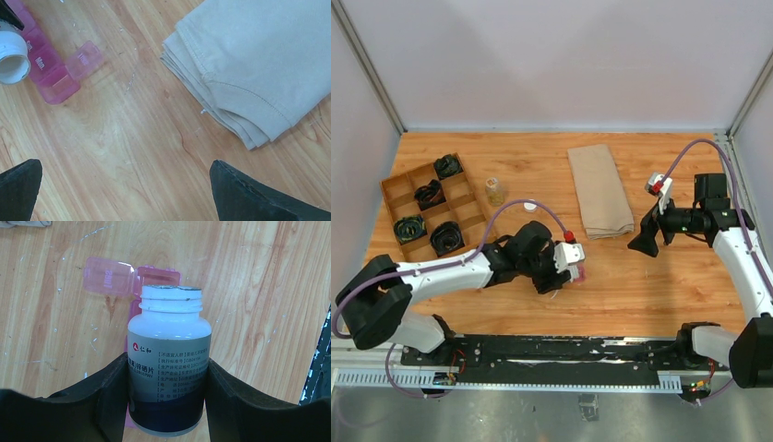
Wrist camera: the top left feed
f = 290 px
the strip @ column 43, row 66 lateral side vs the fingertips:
Left.
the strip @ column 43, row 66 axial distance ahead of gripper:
18 centimetres.
